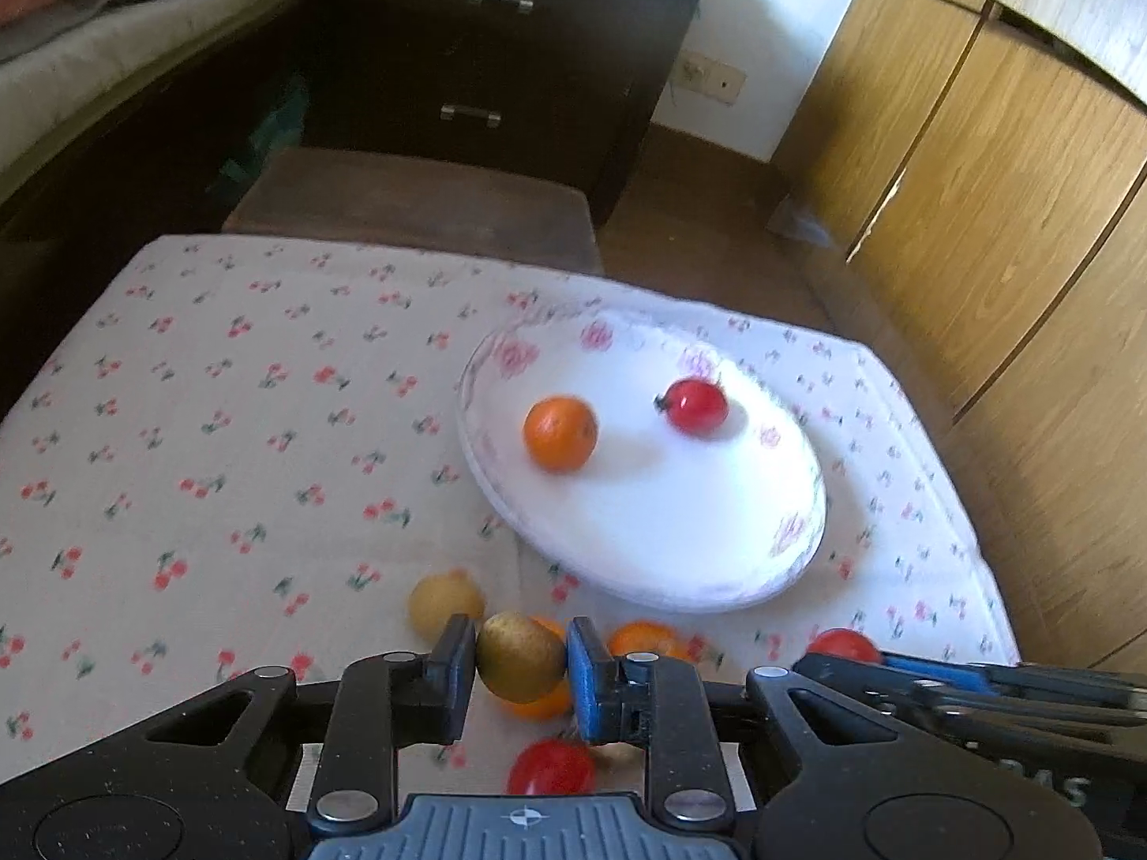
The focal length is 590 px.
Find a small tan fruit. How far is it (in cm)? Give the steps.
Pixel: (519, 657)
Endpoints: (494, 694), (540, 625)
Apparent span = √((540 − 494)² + (694 − 625)²) = 83 px
True span ≈ 2.1 cm
Depth = focal length × true span ÷ apparent span = 590 × 2.1 ÷ 83 = 14.9 cm
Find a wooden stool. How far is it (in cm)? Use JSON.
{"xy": [309, 194], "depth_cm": 39.0}
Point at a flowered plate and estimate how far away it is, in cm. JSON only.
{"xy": [677, 521], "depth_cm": 27.7}
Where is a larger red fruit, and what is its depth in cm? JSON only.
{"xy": [550, 768], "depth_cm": 17.6}
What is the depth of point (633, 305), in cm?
38.1
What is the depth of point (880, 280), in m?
0.876
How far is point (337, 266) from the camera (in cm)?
34.5
